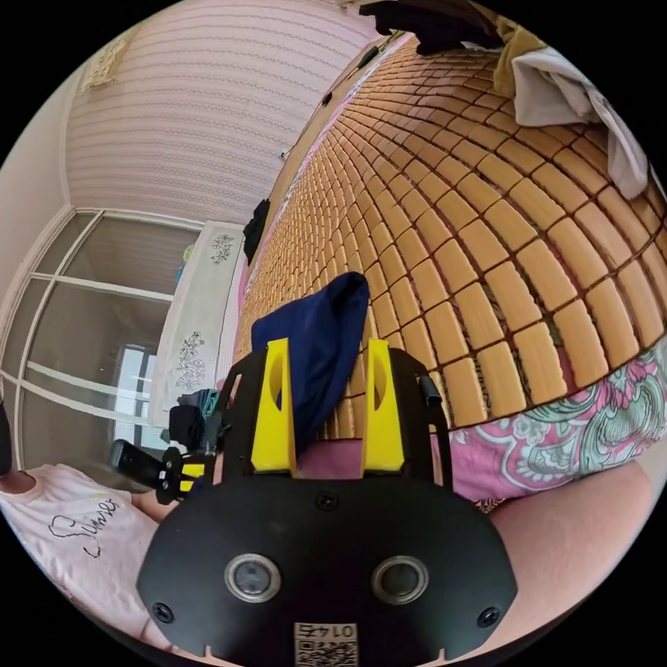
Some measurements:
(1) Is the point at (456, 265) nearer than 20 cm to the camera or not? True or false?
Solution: True.
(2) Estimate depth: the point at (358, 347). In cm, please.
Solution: 22.1 cm.
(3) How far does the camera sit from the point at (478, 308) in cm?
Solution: 12.0 cm.
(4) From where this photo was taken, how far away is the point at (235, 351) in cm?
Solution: 140.9 cm.
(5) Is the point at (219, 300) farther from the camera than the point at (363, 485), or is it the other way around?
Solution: The point at (219, 300).
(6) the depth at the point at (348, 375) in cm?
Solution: 22.1 cm.
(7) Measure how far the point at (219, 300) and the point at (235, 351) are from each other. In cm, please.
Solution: 51.9 cm.
